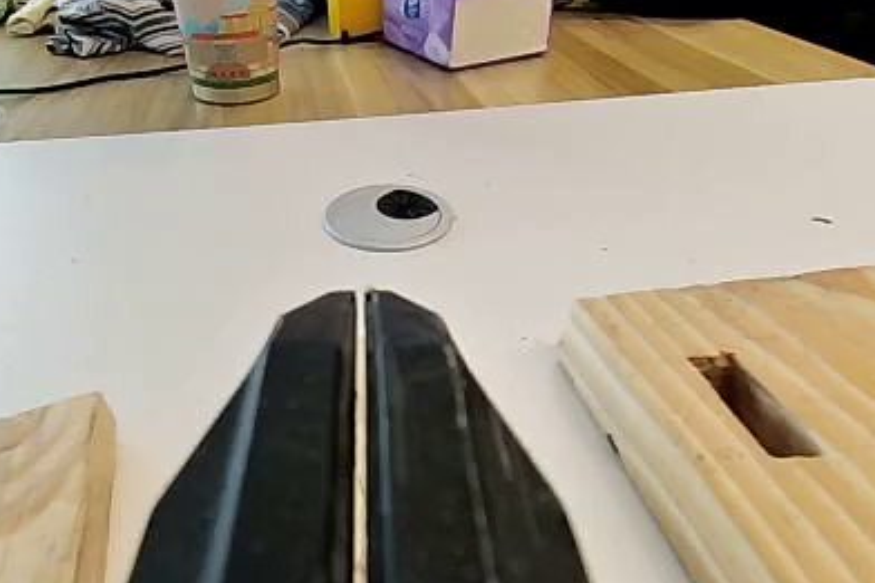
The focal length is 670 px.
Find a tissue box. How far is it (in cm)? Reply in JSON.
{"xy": [463, 14], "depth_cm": 50.7}
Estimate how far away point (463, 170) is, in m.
0.324
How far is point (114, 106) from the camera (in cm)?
45.6
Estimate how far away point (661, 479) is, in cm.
16.3
